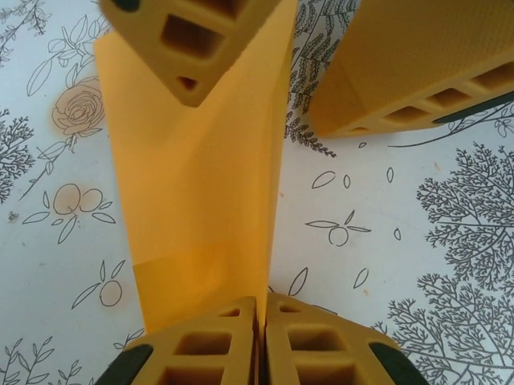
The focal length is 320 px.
How much left-right adjustment before the fingers are lined up with the paper plane at (x=201, y=176) in metres? -> Close to 0.021 m to the left.
Project the fingertip-to-paper plane at (x=201, y=176) vector onto the approach axis: how long is it in metres? -> 0.037 m from the fingertips.
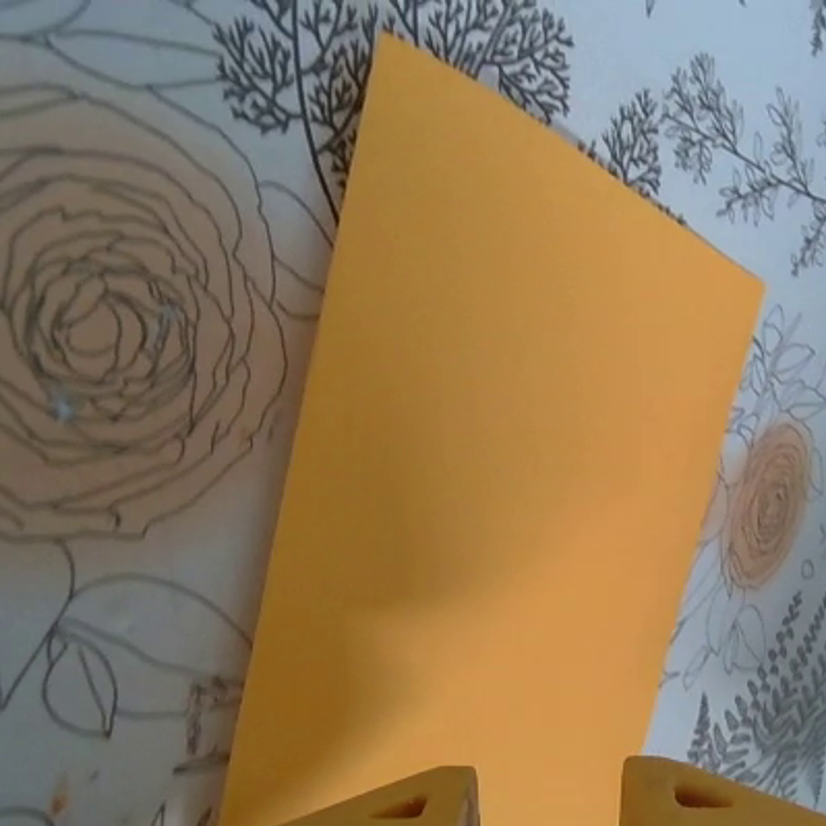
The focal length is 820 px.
How much left-right adjustment before the fingers are lined up with the sheet at (x=502, y=477) in metres? -> Close to 0.007 m to the left.
Project the fingertip-to-sheet at (x=502, y=477) vector onto the approach axis: how long is it in metres? -> 0.035 m from the fingertips.
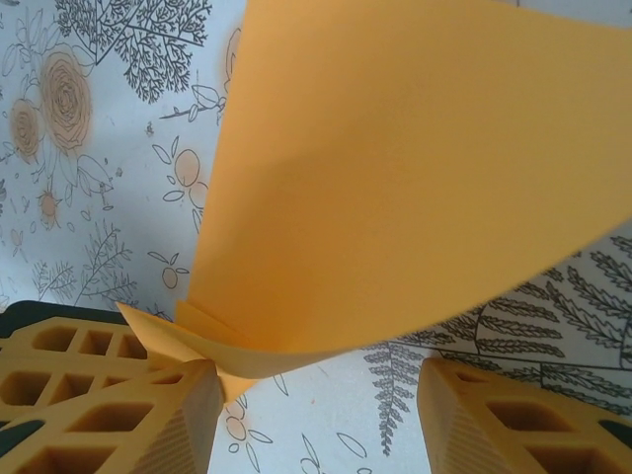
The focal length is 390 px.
How much left-right adjustment before the fingers are lined up with the paper at (x=415, y=178) in metres? -> Close to 0.020 m to the right.
Project the fingertip-to-paper at (x=415, y=178) vector onto the approach axis: how long is it in metres? -> 0.010 m from the fingertips.
